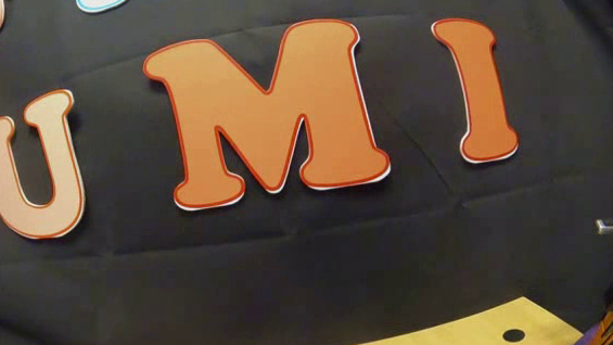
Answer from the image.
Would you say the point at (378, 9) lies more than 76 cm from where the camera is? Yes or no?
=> No
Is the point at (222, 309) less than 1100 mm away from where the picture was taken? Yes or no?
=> Yes
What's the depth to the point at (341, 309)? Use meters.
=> About 0.660 m.
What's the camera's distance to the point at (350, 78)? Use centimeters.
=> It's about 58.0 cm away.
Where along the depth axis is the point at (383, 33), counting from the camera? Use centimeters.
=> Somewhere near 58.6 cm.
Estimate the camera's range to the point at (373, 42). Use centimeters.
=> I'd estimate 58.2 cm.
